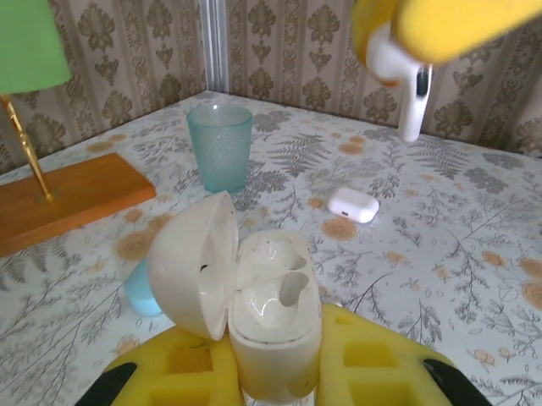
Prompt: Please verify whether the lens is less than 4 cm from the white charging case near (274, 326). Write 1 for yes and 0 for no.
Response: 0

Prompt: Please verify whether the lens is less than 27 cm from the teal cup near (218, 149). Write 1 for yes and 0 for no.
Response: 0

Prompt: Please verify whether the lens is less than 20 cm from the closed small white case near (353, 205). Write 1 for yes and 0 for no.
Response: 0

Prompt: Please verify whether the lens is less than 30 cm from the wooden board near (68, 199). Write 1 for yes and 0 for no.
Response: 0

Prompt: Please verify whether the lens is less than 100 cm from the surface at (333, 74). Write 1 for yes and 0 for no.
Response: 1

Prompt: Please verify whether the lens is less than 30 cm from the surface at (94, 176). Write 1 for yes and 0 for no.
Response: 0

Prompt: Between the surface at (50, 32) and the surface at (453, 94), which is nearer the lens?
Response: the surface at (50, 32)

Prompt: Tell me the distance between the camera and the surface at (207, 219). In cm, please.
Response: about 7.2 cm

